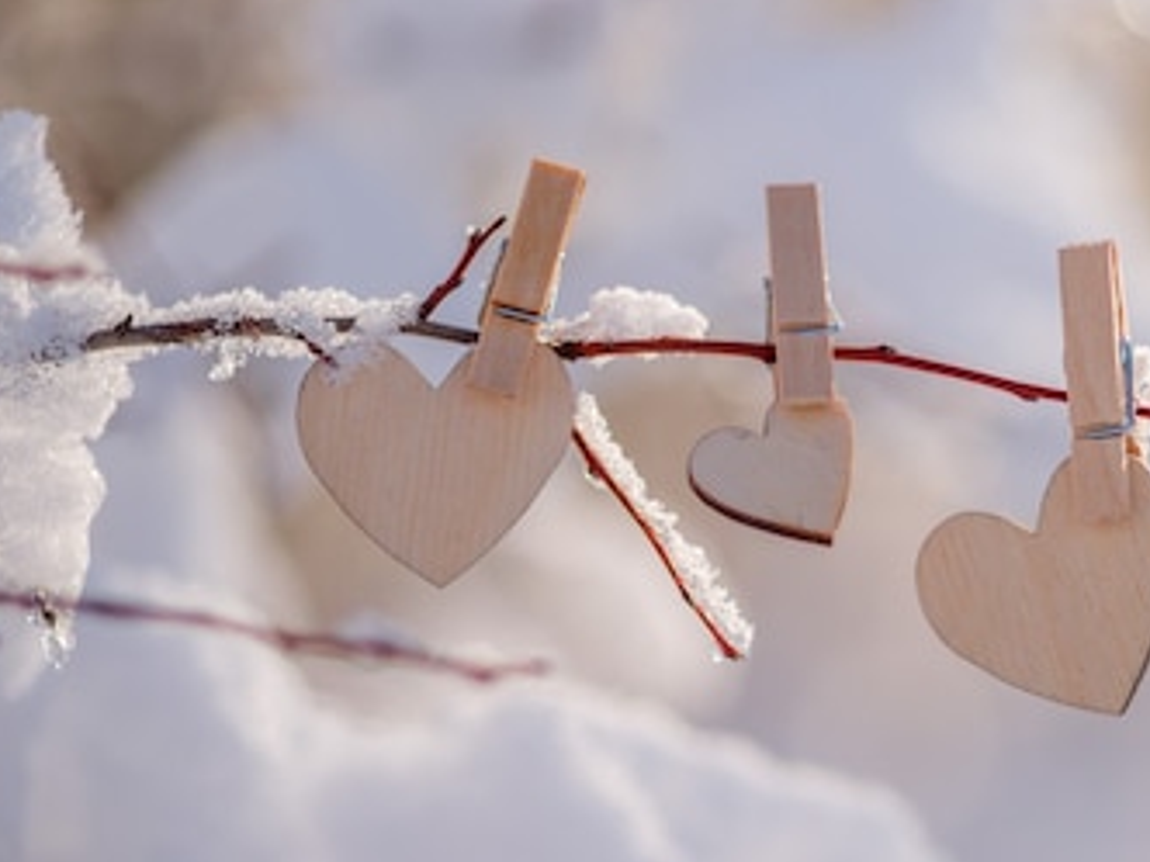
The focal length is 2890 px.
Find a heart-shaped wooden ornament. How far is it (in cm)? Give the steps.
Location: (431, 451)
Edge pixels: (303, 441), (555, 462)
Size in the image = √((555 - 303)² + (462 - 441)²) = 253 px
Actual size ≈ 3.2 cm
Depth = focal length · actual size / size in the image = 2890 · 3.2 / 253 = 36.6 cm
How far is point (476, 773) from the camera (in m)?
0.47
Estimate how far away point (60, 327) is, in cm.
34.0
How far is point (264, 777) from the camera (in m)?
0.45
